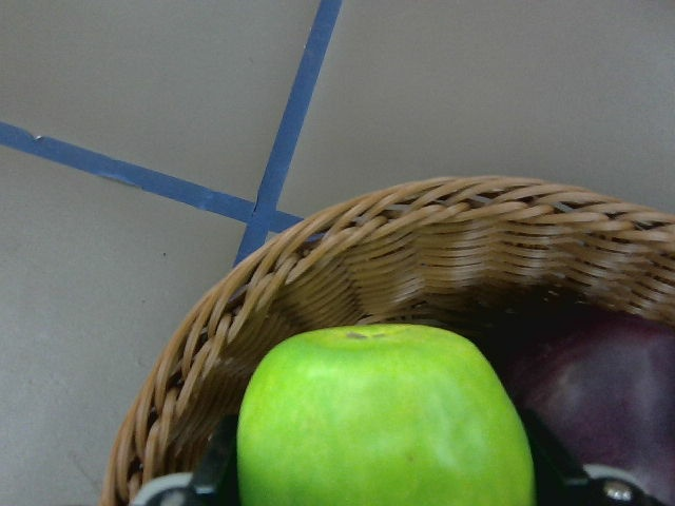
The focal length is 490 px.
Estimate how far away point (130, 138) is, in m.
0.223
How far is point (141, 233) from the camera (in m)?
0.219
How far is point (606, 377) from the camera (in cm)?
15.9
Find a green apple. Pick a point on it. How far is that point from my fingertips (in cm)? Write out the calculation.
Where the fingertips would meet: pixel (375, 429), depth ≈ 16.0 cm
Green apple: pixel (385, 422), depth ≈ 13.8 cm
Forward = object depth - fingertip depth = 13.8 - 16.0 = -2.2 cm
Right of the fingertips ≈ 0.1 cm
Down from the fingertips ≈ -1.0 cm
Total distance = √(forward² + right² + down²) = √((-2.2)² + 0.1² + (-1.0)²) = 2.4 cm
